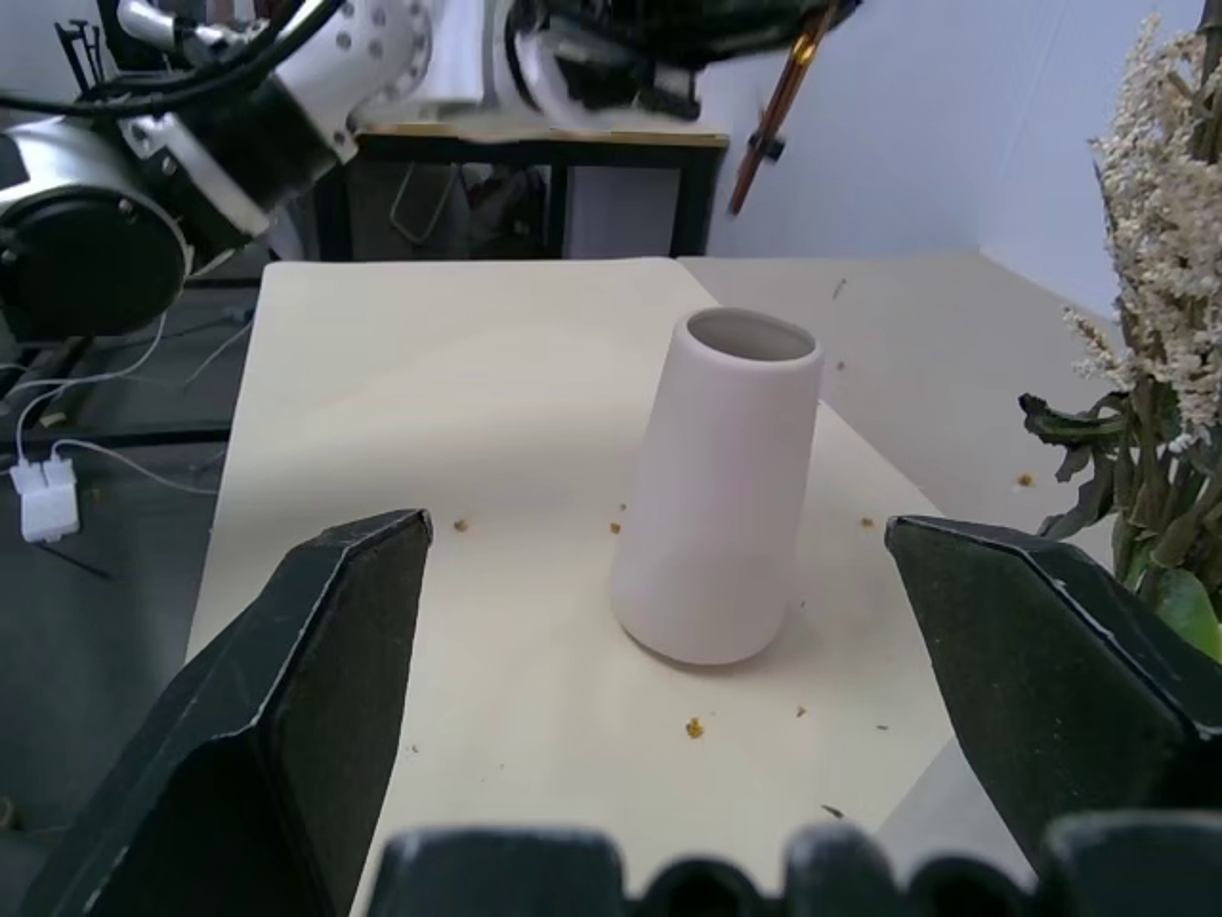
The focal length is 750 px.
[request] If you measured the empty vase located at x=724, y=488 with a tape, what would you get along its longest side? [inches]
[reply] about 5.8 inches
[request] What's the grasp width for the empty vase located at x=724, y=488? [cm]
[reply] about 7.0 centimeters
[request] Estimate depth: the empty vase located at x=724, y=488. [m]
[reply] about 0.282 meters
